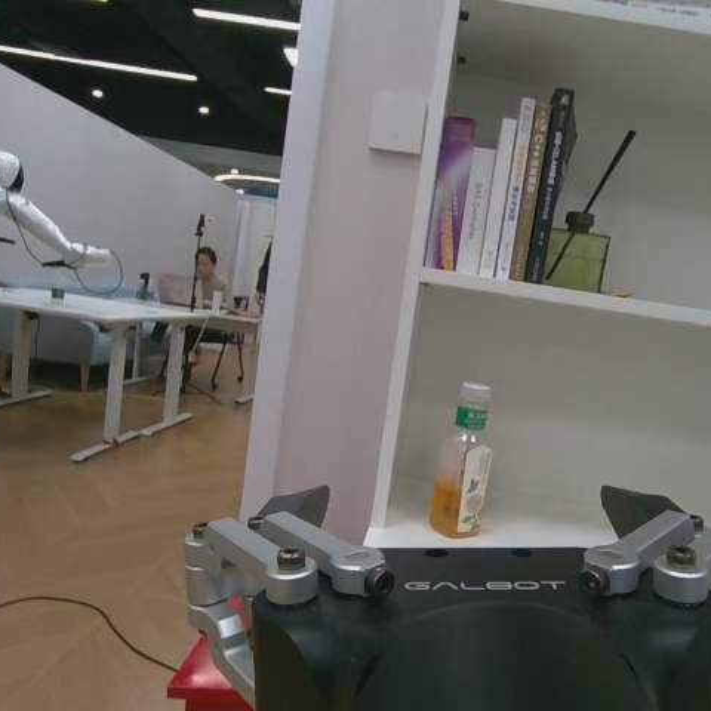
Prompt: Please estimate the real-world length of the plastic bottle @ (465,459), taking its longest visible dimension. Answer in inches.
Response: 7.6 inches

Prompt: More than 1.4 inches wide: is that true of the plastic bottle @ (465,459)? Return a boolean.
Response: true

